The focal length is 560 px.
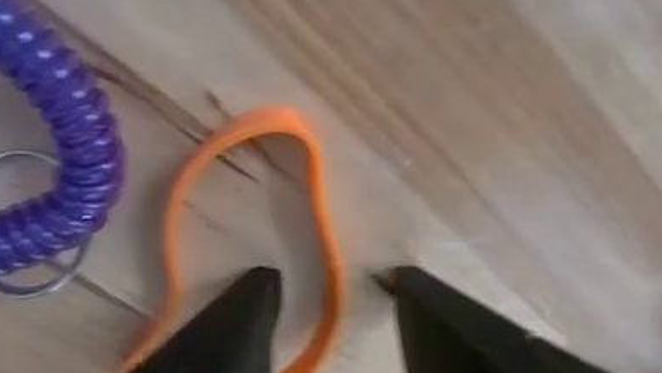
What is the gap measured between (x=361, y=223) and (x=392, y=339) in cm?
2.9

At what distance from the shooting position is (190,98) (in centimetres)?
7.9

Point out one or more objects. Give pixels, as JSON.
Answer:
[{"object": "thin orange band", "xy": [305, 226]}, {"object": "bench", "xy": [553, 72]}]

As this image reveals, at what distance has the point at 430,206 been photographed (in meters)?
0.096

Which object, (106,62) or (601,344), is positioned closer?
(106,62)

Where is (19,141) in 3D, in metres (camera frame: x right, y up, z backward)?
(-0.046, 0.007, -0.078)

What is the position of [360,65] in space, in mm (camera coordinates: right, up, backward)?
(4, 18, -81)

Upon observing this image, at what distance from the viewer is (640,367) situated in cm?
12.3

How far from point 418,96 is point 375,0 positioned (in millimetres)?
16

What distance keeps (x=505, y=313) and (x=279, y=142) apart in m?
0.058

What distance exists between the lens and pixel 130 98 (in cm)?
7.8

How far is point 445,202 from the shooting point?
0.096m

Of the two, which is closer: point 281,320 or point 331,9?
point 331,9

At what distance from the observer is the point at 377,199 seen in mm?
94

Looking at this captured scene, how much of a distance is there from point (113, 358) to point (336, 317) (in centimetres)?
4.2

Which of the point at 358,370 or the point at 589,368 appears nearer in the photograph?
the point at 589,368

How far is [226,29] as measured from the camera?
75 millimetres

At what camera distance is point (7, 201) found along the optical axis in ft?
0.269
